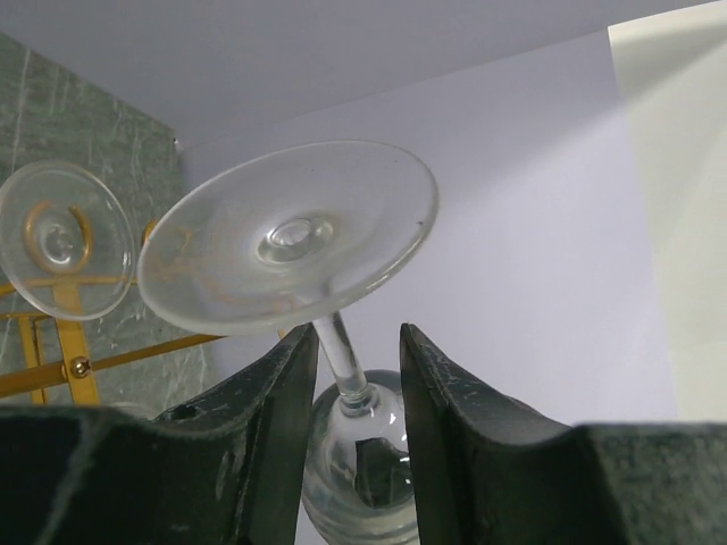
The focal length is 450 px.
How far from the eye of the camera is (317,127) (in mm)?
915

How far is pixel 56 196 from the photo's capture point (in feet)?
0.61

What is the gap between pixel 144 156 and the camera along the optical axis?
81.4 cm

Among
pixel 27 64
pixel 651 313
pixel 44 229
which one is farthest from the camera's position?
pixel 651 313

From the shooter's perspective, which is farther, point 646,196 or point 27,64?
point 646,196

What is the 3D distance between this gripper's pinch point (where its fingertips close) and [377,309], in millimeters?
733

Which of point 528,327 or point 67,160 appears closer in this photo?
point 67,160

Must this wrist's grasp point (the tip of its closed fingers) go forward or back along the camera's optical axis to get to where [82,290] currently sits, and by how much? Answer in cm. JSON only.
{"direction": "forward", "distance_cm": 4.5}

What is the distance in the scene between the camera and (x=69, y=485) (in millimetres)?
42

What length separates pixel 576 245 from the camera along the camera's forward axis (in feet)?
2.69

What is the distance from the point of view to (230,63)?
72.3 cm

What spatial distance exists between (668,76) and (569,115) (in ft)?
0.64

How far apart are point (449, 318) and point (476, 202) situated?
228 millimetres

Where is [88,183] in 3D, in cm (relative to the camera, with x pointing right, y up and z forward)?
(-12.5, 4.2, 20.1)

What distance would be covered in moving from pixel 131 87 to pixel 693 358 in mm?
1131

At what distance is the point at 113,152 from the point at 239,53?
0.27m

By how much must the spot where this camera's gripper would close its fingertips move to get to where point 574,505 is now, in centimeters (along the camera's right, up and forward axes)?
(2.0, -0.4, -10.5)

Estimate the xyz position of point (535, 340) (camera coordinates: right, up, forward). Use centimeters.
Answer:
(32.5, -12.1, 83.2)

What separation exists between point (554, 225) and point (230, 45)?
63.8cm

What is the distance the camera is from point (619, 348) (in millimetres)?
808

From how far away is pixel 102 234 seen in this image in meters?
0.21

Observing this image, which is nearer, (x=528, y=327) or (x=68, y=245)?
(x=68, y=245)

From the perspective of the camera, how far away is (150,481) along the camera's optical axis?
0.175ft

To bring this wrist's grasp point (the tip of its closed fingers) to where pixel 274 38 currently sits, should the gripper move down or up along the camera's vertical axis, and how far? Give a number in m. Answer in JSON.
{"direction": "up", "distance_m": 0.385}

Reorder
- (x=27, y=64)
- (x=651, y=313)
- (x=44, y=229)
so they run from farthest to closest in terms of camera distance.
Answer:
(x=651, y=313), (x=27, y=64), (x=44, y=229)

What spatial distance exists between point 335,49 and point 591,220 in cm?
54.7

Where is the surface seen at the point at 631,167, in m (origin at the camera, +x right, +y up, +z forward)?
(0.489, 0.197, 0.802)
